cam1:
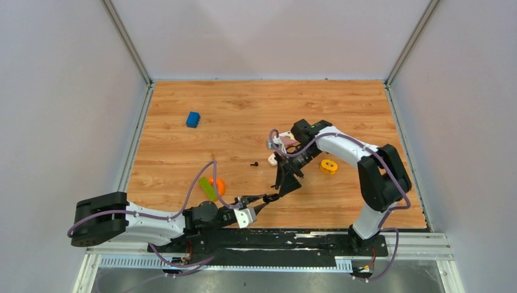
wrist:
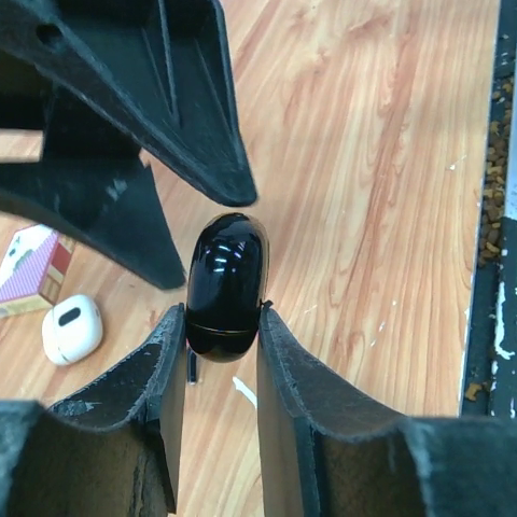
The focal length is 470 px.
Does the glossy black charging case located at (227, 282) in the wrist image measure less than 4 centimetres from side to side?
Yes

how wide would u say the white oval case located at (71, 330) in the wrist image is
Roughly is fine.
Roughly 4 centimetres

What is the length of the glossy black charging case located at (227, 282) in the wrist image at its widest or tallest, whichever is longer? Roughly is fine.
Roughly 4 centimetres

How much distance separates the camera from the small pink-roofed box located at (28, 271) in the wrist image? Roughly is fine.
Roughly 40 centimetres

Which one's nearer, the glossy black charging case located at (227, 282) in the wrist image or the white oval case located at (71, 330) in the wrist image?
The glossy black charging case

